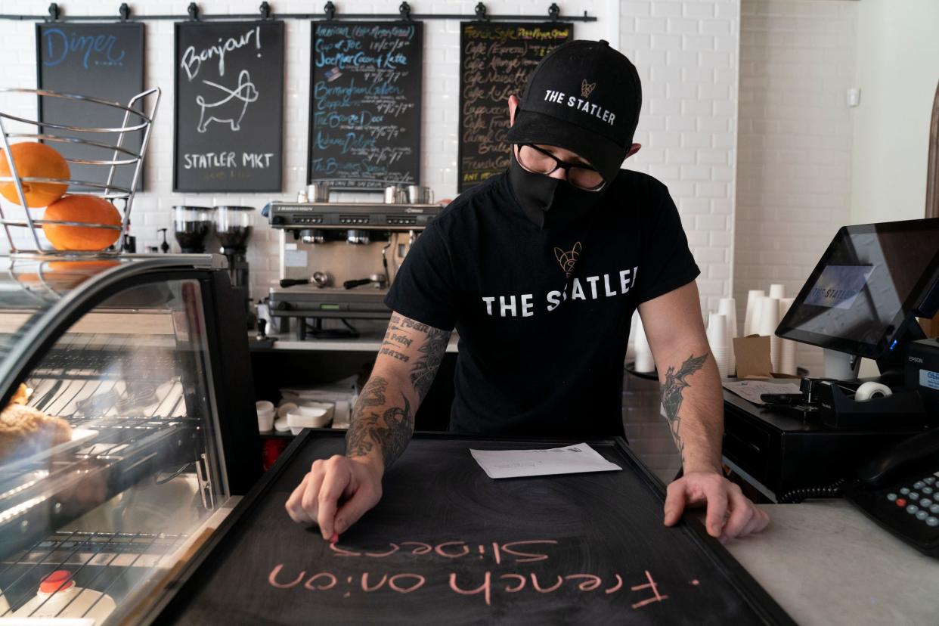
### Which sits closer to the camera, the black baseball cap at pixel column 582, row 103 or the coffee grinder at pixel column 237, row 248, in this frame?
The black baseball cap

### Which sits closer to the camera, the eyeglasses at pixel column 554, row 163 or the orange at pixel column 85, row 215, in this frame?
The orange

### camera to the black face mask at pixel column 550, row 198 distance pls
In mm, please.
1277 mm

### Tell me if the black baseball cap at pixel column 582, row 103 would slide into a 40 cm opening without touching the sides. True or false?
True

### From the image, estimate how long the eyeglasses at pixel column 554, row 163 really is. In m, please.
0.150 m

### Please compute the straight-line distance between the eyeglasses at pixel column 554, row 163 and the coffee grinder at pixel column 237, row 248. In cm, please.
218.5 cm

